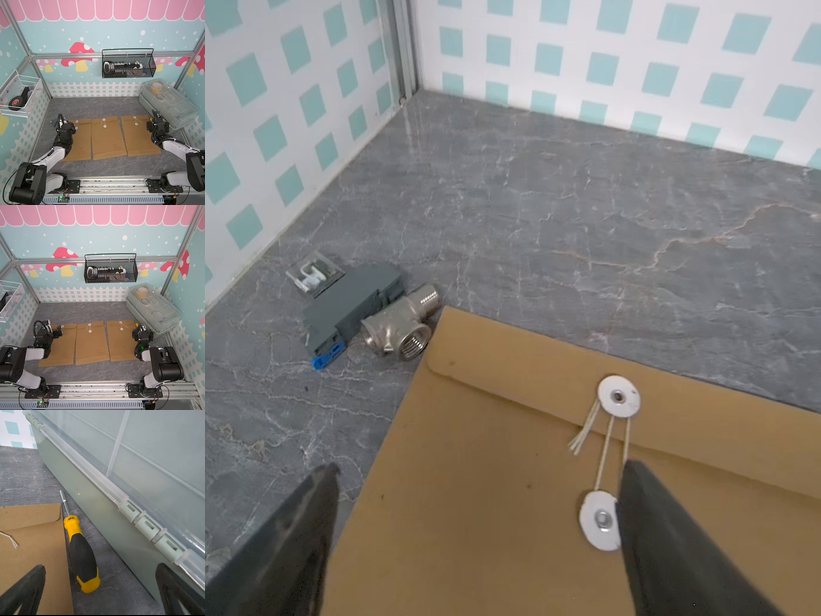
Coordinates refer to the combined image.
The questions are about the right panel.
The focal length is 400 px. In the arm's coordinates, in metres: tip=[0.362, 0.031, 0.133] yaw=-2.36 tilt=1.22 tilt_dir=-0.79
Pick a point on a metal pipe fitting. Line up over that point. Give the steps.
Metal pipe fitting: at (398, 334)
Where the gripper would land: (478, 573)
Error right in the picture ≈ -0.048 m
Error up in the picture ≈ 0.108 m
Picture right, in the arm's axes = (cos(yaw), sin(yaw)) = (cos(-2.36), sin(-2.36)) = (-0.710, -0.704)
Picture up, in the arm's axes = (-sin(yaw), cos(yaw)) = (0.704, -0.710)
Move = error right × picture right + error up × picture up = -0.048 × (-0.710, -0.704) + 0.108 × (0.704, -0.710) = (0.110, -0.043) m
Goal = tip + move = (0.362, 0.031) + (0.110, -0.043) = (0.472, -0.012) m
Distance to move = √(0.110² + (-0.043)²) = 0.118 m
Lined up to begin with (within 0.02 m)? 0.118 ≥ 0.02, so no
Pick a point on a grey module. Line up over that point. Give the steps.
Grey module: at (349, 307)
Where the gripper would land: (478, 573)
Error right in the picture ≈ -0.082 m
Error up in the picture ≈ 0.128 m
Picture right, in the arm's axes = (cos(yaw), sin(yaw)) = (cos(-2.36), sin(-2.36)) = (-0.710, -0.704)
Picture up, in the arm's axes = (-sin(yaw), cos(yaw)) = (0.704, -0.710)
Move = error right × picture right + error up × picture up = -0.082 × (-0.710, -0.704) + 0.128 × (0.704, -0.710) = (0.148, -0.033) m
Goal = tip + move = (0.362, 0.031) + (0.148, -0.033) = (0.510, -0.002) m
Distance to move = √(0.148² + (-0.033)²) = 0.152 m
Lined up to begin with (within 0.02 m)? 0.152 ≥ 0.02, so no
